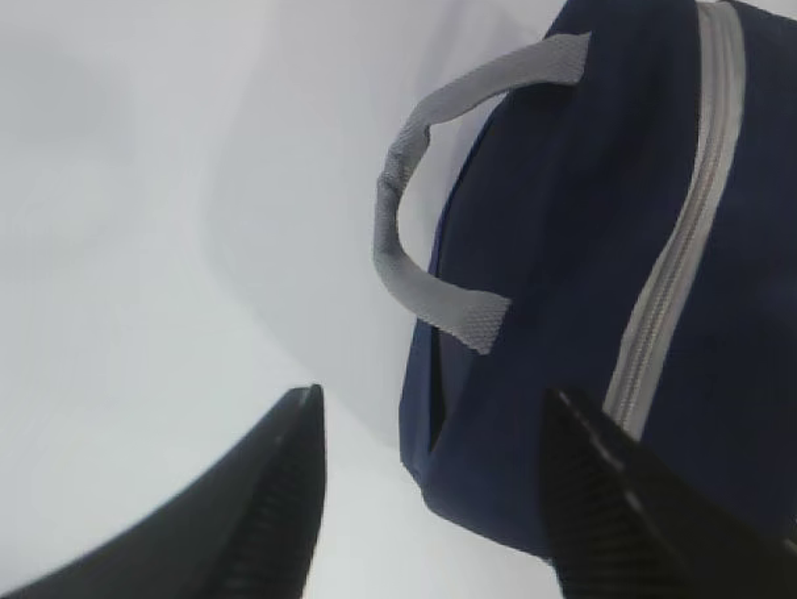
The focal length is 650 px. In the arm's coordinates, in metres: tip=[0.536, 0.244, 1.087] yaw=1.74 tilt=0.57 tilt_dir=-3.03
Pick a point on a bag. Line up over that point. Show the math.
Bag: pixel (638, 256)
Going straight down, the gripper lands at: (407, 407)
Gap right in the image ≈ 0.072 m
Gap up in the image ≈ 0.053 m
Image right, in the arm's axes = (cos(yaw), sin(yaw)) = (cos(1.74), sin(1.74)) = (-0.168, 0.986)
Image up, in the arm's axes = (-sin(yaw), cos(yaw)) = (-0.986, -0.168)
Move = gap right × image right + gap up × image up = 0.072 × (-0.168, 0.986) + 0.053 × (-0.986, -0.168) = (-0.064, 0.062) m
Goal = tip + move = (0.536, 0.244) + (-0.064, 0.062) = (0.472, 0.306) m
Distance to move = √((-0.064)² + 0.062²) = 0.089 m
Lined up already (within 0.02 m)? 0.089 ≥ 0.02, so no
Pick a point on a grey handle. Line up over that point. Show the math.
Grey handle: pixel (468, 315)
Going straight down, the gripper lands at: (407, 407)
Gap right in the image ≈ 0.018 m
Gap up in the image ≈ 0.033 m
Image right, in the arm's axes = (cos(yaw), sin(yaw)) = (cos(1.74), sin(1.74)) = (-0.168, 0.986)
Image up, in the arm's axes = (-sin(yaw), cos(yaw)) = (-0.986, -0.168)
Move = gap right × image right + gap up × image up = 0.018 × (-0.168, 0.986) + 0.033 × (-0.986, -0.168) = (-0.036, 0.012) m
Goal = tip + move = (0.536, 0.244) + (-0.036, 0.012) = (0.500, 0.256) m
Distance to move = √((-0.036)² + 0.012²) = 0.038 m
Lined up already (within 0.02 m)? 0.038 ≥ 0.02, so no
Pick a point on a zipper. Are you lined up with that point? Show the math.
Zipper: pixel (659, 306)
Going straight down, the gripper lands at: (407, 407)
Gap right in the image ≈ 0.078 m
Gap up in the image ≈ 0.035 m
Image right, in the arm's axes = (cos(yaw), sin(yaw)) = (cos(1.74), sin(1.74)) = (-0.168, 0.986)
Image up, in the arm's axes = (-sin(yaw), cos(yaw)) = (-0.986, -0.168)
Move = gap right × image right + gap up × image up = 0.078 × (-0.168, 0.986) + 0.035 × (-0.986, -0.168) = (-0.048, 0.071) m
Goal = tip + move = (0.536, 0.244) + (-0.048, 0.071) = (0.488, 0.315) m
Distance to move = √((-0.048)² + 0.071²) = 0.086 m
Lined up (within 0.02 m)? 0.086 ≥ 0.02, so no
